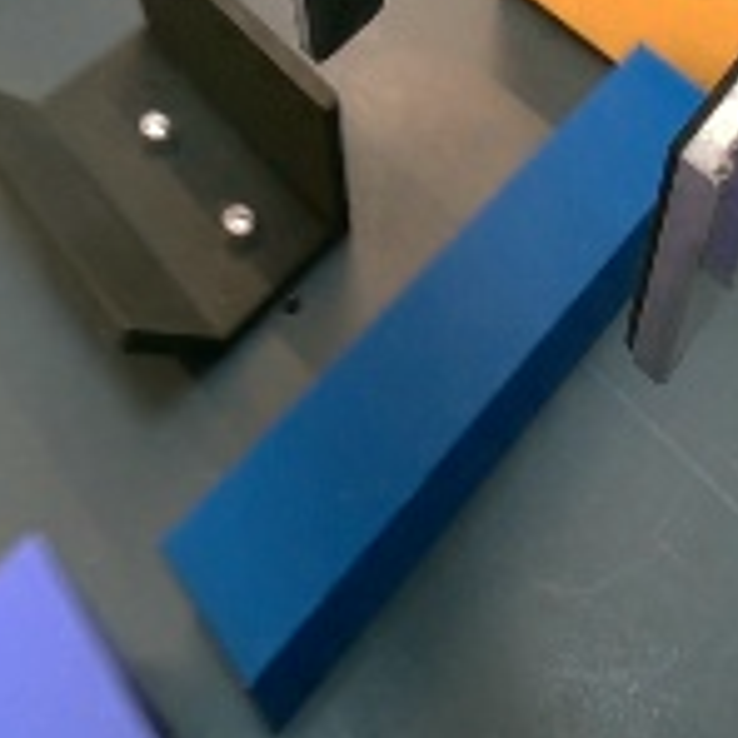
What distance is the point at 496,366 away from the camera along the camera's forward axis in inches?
8.38

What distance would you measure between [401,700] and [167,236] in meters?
0.14

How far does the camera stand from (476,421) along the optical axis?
0.21 m

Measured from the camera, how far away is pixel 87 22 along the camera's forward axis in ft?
1.11

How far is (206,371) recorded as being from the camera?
0.26 meters

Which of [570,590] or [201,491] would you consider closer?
[570,590]

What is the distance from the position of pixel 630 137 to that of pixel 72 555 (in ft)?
0.65

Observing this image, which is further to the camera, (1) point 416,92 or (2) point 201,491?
(1) point 416,92

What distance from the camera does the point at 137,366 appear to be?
0.872 ft

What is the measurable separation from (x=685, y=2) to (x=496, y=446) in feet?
0.47

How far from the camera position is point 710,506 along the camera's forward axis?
229 millimetres

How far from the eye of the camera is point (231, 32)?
0.865 feet

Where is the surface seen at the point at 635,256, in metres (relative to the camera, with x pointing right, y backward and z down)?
(0.087, -0.245, -0.027)

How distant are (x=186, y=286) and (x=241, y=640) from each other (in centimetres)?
11.1

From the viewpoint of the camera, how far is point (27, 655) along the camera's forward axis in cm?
15.9

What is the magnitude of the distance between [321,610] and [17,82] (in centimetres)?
23.0

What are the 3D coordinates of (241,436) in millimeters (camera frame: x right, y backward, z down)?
(-40, -252, 16)

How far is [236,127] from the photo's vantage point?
297 mm

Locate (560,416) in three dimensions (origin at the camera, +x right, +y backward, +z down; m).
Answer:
(0.062, -0.246, 0.011)

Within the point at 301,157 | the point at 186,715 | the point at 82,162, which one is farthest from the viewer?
the point at 82,162

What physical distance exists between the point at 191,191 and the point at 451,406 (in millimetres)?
129

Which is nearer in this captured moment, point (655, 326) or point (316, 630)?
point (655, 326)

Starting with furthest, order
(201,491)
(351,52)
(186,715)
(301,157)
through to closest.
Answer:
1. (351,52)
2. (301,157)
3. (201,491)
4. (186,715)
